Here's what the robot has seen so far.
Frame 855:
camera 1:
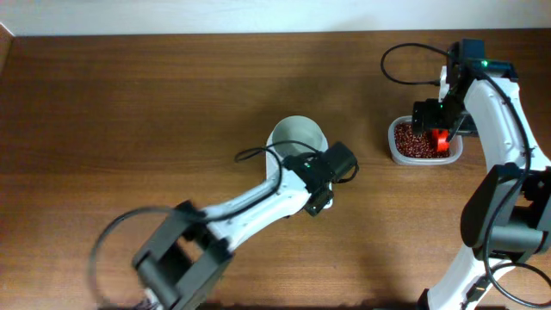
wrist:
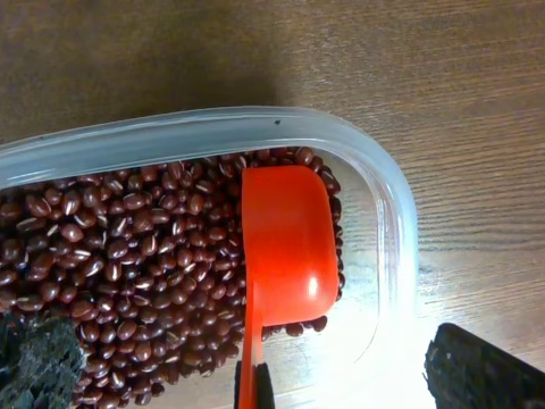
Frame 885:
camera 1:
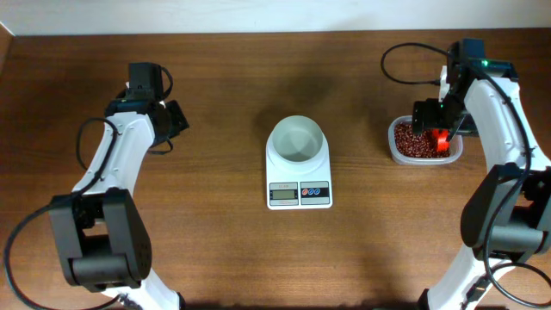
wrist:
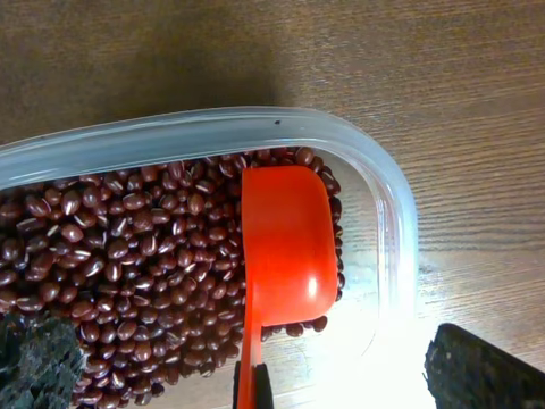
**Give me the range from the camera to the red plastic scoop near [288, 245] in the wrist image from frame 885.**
It's about 12.4 centimeters away.

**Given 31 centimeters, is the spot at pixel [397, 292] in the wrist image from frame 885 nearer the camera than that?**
Yes

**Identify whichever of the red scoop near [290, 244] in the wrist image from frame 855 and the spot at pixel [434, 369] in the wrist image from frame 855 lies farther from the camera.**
I think the red scoop near [290, 244] in the wrist image from frame 855.

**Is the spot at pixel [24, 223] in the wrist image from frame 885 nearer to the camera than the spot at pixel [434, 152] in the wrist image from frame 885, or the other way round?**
The nearer one is the spot at pixel [24, 223] in the wrist image from frame 885.

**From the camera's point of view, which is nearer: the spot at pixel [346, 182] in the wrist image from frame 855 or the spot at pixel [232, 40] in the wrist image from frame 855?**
The spot at pixel [232, 40] in the wrist image from frame 855 is the nearer one.

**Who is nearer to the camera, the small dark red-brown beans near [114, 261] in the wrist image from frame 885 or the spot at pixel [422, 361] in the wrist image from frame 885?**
Should be the small dark red-brown beans near [114, 261] in the wrist image from frame 885.

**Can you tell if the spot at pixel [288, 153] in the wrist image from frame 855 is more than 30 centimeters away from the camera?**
No

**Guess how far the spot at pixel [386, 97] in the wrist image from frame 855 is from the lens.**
Its depth is about 18.2 centimeters.

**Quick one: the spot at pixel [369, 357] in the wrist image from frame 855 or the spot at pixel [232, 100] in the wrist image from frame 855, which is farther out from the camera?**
The spot at pixel [369, 357] in the wrist image from frame 855.

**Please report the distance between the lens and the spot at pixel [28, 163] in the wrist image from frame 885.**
About 9.8 centimeters.

